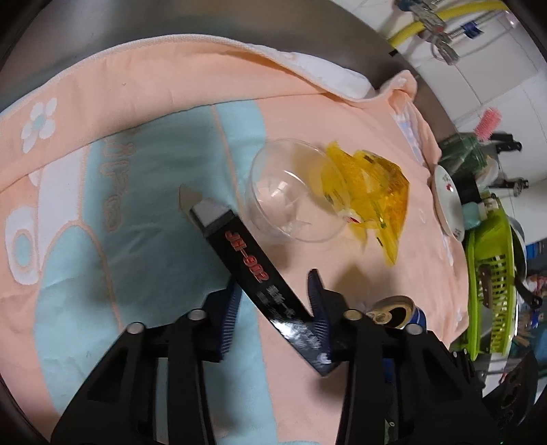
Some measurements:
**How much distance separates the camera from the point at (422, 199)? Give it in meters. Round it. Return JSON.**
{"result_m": 0.31}

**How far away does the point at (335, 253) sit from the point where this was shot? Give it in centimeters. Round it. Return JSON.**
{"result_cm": 17}

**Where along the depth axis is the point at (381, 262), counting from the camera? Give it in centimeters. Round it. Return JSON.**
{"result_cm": 20}

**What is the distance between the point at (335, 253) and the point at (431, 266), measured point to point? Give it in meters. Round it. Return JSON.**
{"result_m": 0.23}

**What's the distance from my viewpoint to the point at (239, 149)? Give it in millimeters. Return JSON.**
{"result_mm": 156}

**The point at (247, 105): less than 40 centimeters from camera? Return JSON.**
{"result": true}

